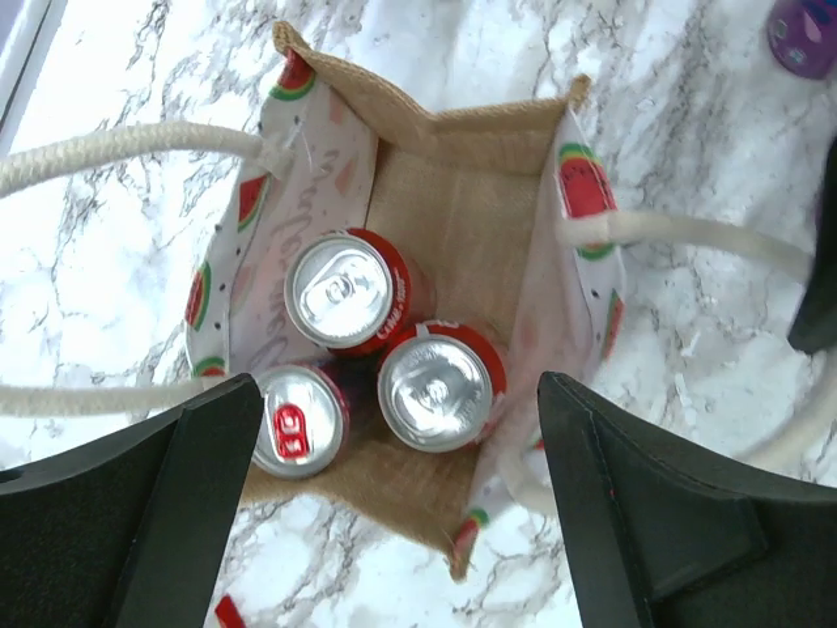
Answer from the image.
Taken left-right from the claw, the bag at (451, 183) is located 1.1 in to the right.
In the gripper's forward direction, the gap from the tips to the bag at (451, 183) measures 8.3 in.
